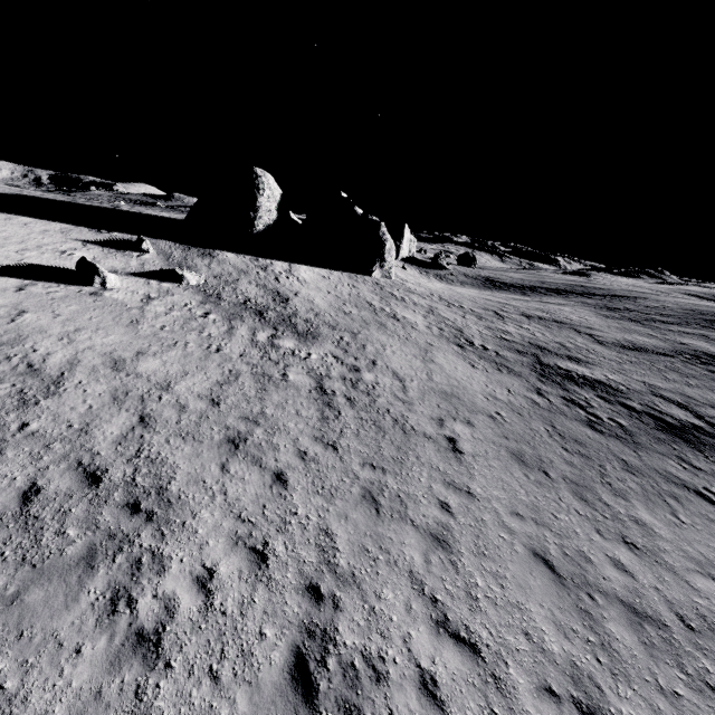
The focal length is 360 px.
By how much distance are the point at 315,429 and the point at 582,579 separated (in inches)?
304

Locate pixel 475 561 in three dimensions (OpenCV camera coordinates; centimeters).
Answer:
(261, 452, 792)

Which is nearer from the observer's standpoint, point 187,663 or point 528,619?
point 187,663

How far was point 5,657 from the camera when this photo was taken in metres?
4.88

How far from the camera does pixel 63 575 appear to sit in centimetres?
596

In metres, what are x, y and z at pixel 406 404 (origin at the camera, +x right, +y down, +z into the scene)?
(1.94, 1.90, 14.30)

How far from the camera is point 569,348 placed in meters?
26.0

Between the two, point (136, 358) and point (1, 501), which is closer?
point (1, 501)

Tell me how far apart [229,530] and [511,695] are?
5.68 m

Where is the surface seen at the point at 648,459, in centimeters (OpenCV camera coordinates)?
(1080, 379, 1327)

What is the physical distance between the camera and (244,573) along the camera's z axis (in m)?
6.68

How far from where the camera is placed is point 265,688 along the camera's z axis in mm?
5168

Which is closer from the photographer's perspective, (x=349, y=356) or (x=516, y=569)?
(x=516, y=569)

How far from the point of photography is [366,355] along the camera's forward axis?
18312mm

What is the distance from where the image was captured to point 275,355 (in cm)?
1605

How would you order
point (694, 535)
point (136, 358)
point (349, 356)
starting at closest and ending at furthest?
point (694, 535), point (136, 358), point (349, 356)

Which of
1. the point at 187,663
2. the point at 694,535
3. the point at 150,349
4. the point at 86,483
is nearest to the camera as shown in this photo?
the point at 187,663

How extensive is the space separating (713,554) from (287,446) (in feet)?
38.0

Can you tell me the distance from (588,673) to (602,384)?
17.4 meters

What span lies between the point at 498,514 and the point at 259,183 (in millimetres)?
29686

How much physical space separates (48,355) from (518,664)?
587 inches

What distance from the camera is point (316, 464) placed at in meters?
9.97

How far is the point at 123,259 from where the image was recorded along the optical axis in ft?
69.6
